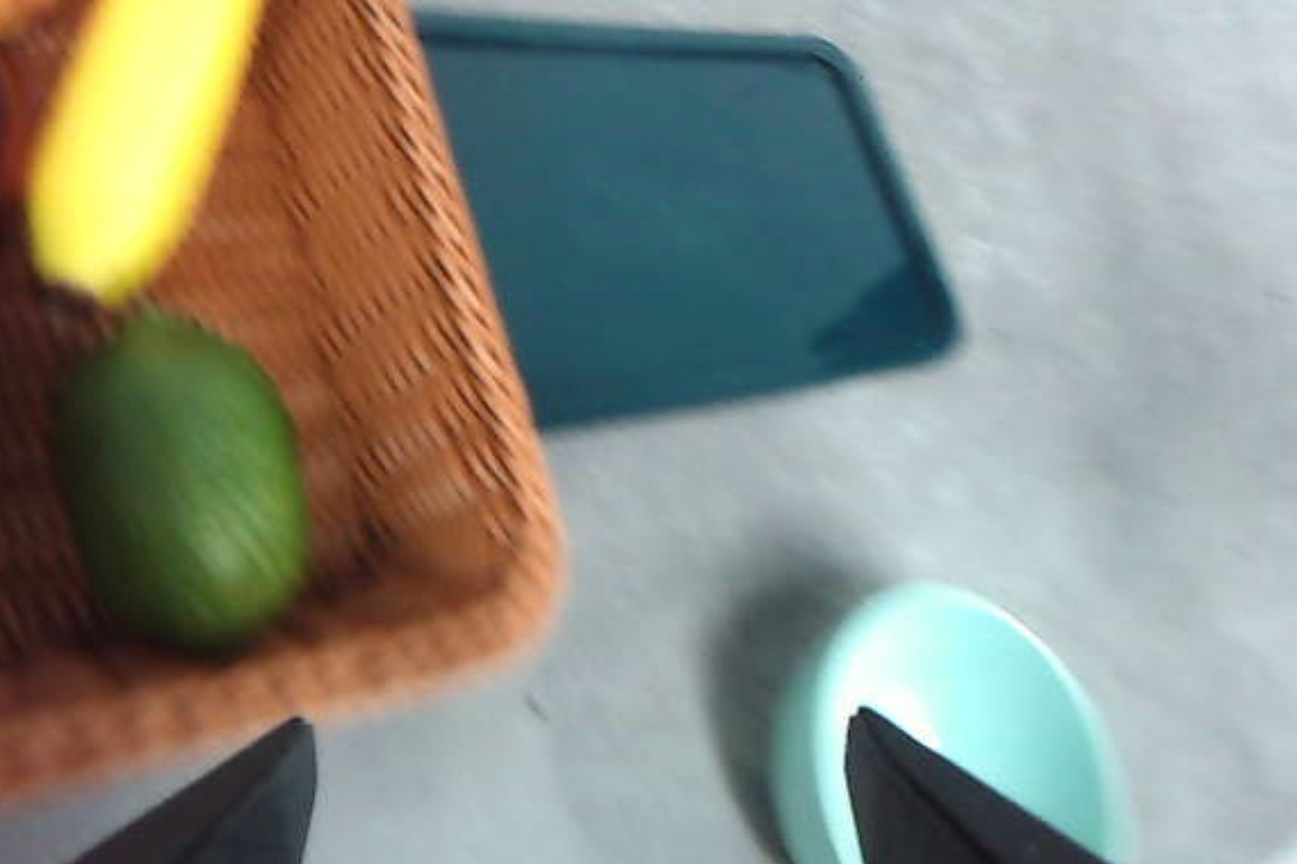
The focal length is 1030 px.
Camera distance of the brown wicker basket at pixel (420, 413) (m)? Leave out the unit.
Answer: 0.292
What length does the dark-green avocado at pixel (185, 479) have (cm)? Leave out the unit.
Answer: 8.7
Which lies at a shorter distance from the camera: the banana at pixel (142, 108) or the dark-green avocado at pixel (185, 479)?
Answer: dark-green avocado
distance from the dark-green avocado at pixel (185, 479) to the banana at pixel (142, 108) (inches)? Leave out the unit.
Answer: 4.2
